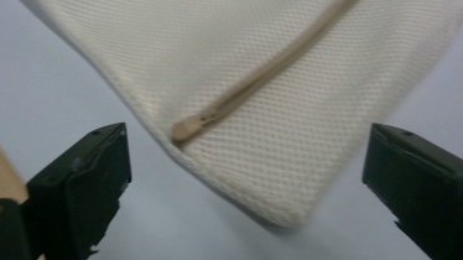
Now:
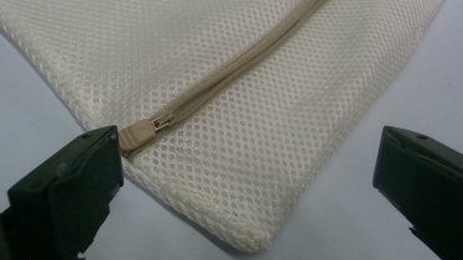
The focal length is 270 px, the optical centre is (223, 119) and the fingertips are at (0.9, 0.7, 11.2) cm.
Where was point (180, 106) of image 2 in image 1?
[222, 104]
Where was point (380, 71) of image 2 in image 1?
[410, 65]
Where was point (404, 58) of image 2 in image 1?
[437, 52]
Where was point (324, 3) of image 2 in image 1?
[352, 6]
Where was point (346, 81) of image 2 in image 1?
[373, 76]
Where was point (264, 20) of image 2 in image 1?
[293, 27]
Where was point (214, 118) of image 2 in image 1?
[252, 113]
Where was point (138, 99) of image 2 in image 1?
[186, 100]
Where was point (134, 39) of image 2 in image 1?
[181, 51]
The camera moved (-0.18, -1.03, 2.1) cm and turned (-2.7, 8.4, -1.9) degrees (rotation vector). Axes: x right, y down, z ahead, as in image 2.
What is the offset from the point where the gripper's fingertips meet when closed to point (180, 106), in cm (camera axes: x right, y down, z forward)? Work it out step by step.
Match in image 1: (222, 104)
Lens distortion: small
Without the rotation = (222, 104) rotated by (2.7, -8.4, 1.9) degrees = (183, 90)
Parallax in y = 90 - 106 = -16 px
Pixels from centre = 90 - 119 = -29 px
Depth = (focal length * move down - pixels from centre * move ahead) / parallax = (270 * (-1.03) - (-29) * 2.1) / (-16) = (-278.1 - (-60.9)) / (-16) = -217.2 / (-16) = 13.6 cm
Right of the camera = (x - centre x) * depth / focal length = (180 - 223) * 13.6 / 270 = -2.2 cm
Down from the camera = (y - centre y) * depth / focal length = (106 - 119) * 13.6 / 270 = -0.7 cm
From the fingertips = (right, down, depth) - fingertips = (-2.2, -0.7, 13.6) - (0.9, 0.7, 11.2) = (-3.1, -1.4, 2.4) cm
If I closed now, would that point be between the fingertips? no
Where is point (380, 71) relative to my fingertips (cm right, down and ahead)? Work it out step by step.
Match in image 1: (410, 65)
Lens distortion: small
Without the rotation = (410, 65) rotated by (2.7, -8.4, 1.9) degrees = (360, 62)
Parallax in x = 360 - 380 = -20 px
Pixels from centre = 360 - 223 = 137 px
Depth = (focal length * move right - pixels from centre * move ahead) / parallax = (270 * (-0.18) - 137 * 2.1) / (-20) = (-48.6 - 287.7) / (-20) = -336.3 / (-20) = 16.8 cm
Right of the camera = (x - centre x) * depth / focal length = (380 - 223) * 16.8 / 270 = 9.8 cm
Down from the camera = (y - centre y) * depth / focal length = (71 - 119) * 16.8 / 270 = -3.0 cm
From the fingertips = (right, down, depth) - fingertips = (9.8, -3.0, 16.8) - (0.9, 0.7, 11.2) = (8.9, -3.7, 5.6) cm
If I closed now, would that point be between the fingertips? no
